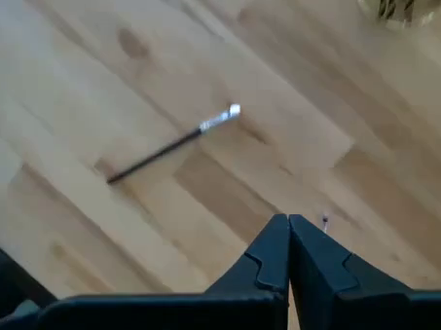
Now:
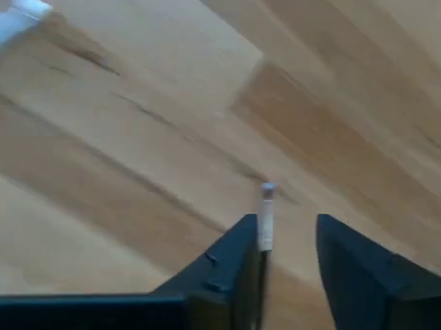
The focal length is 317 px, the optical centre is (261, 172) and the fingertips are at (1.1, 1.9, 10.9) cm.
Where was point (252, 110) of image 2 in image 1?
[343, 172]
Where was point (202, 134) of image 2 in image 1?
[312, 183]
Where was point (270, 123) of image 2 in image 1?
[353, 180]
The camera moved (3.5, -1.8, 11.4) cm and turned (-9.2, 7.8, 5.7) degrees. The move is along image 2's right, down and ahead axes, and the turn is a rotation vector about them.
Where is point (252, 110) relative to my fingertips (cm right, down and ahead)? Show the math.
In image 1: (343, 172)
Lens distortion: small
Corrected for the turn = (343, 172) rotated by (9.2, -7.8, -5.7) degrees = (296, 115)
Disparity in x = 296 - 252 = 44 px
Pixels from centre = 296 - 261 = 35 px
Depth = (focal length * move right - pixels from centre * move ahead) / disparity = (317 * 3.5 - 35 * 11.4) / 44 = (1109.5 - 399) / 44 = 710.5 / 44 = 16.1 cm
Right of the camera = (x - centre x) * depth / focal length = (252 - 261) * 16.1 / 317 = -0.5 cm
Down from the camera = (y - centre y) * depth / focal length = (110 - 172) * 16.1 / 317 = -3.1 cm
From the fingertips = (right, down, depth) - fingertips = (-0.5, -3.1, 16.1) - (1.1, 1.9, 10.9) = (-1.6, -5.0, 5.2) cm
Is that point where the fingertips would close? no
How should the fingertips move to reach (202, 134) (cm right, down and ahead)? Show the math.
In image 1: (312, 183)
Lens distortion: small
Corrected for the turn = (312, 183) rotated by (9.2, -7.8, -5.7) degrees = (267, 129)
Disparity in x = 267 - 202 = 65 px
Pixels from centre = 267 - 261 = 6 px
Depth = (focal length * move right - pixels from centre * move ahead) / disparity = (317 * 3.5 - 6 * 11.4) / 65 = (1109.5 - 68.4) / 65 = 1041.1 / 65 = 16.0 cm
Right of the camera = (x - centre x) * depth / focal length = (202 - 261) * 16.0 / 317 = -3.0 cm
Down from the camera = (y - centre y) * depth / focal length = (134 - 172) * 16.0 / 317 = -1.9 cm
From the fingertips = (right, down, depth) - fingertips = (-3.0, -1.9, 16.0) - (1.1, 1.9, 10.9) = (-4.1, -3.8, 5.1) cm
Is that point where the fingertips would close? no
